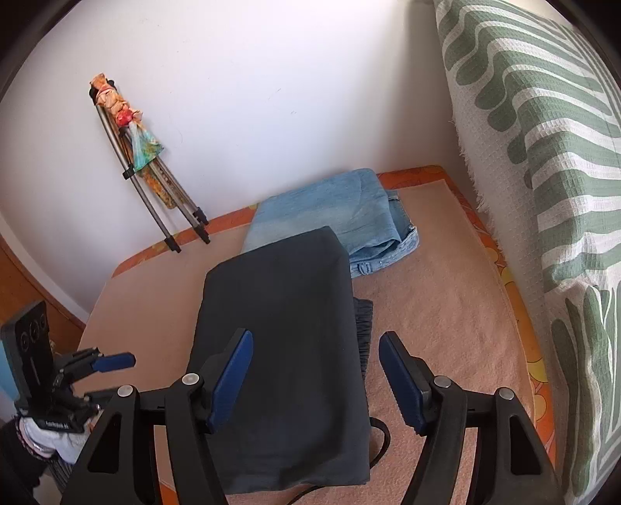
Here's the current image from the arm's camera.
- ok so the point at (343, 469) and the point at (176, 120), which one is further away from the camera in this shot
- the point at (176, 120)
- Please tell me whether the point at (132, 234) or the point at (390, 367) is farther from the camera.
- the point at (132, 234)
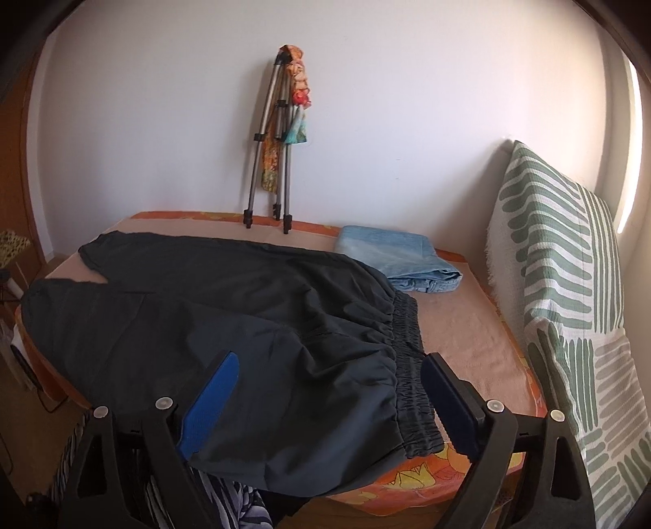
- ok so the point at (346, 477) and the point at (502, 359), which one is further away from the camera in this shot
- the point at (502, 359)
- Please tell me whether the point at (206, 140) or the point at (348, 429) is farther from the camera.
- the point at (206, 140)
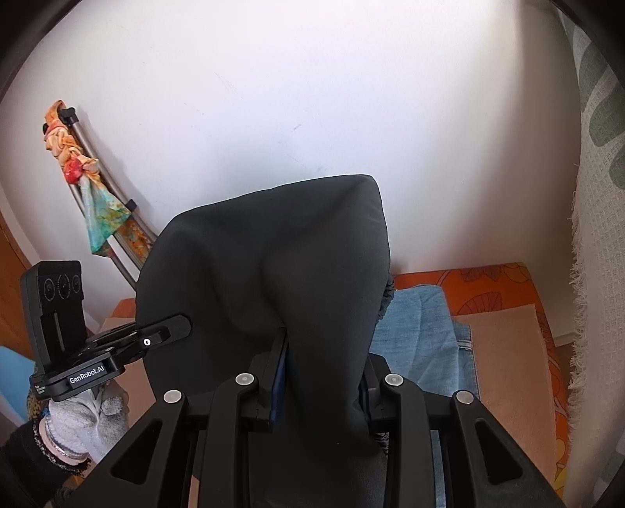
- ok so the point at (165, 143) and the point at (502, 172), which one is further away from the camera in this shot
- the point at (165, 143)
- Please tell me whether the point at (405, 250) or the point at (319, 136) is farther from the camera.
- the point at (405, 250)
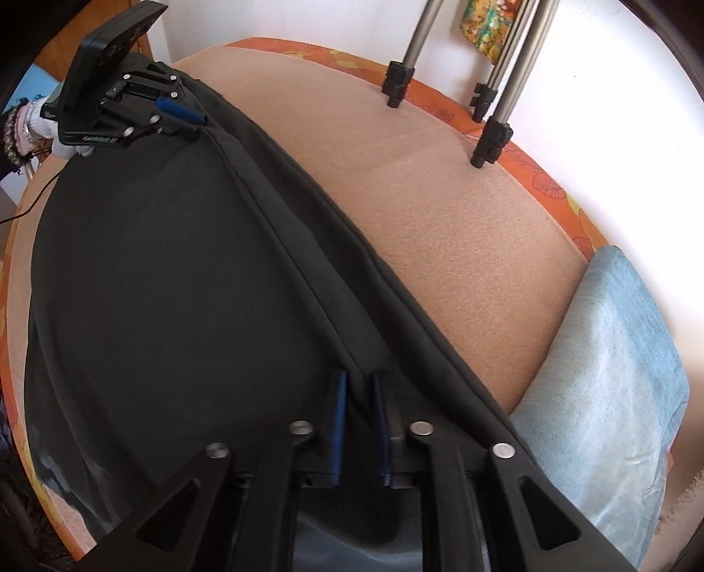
- ok so the point at (158, 222) and the point at (390, 299), which one is further away from the camera in this shot
- the point at (158, 222)
- Please tell me whether the point at (327, 273) or the point at (296, 151) is farther from the camera.
- the point at (296, 151)
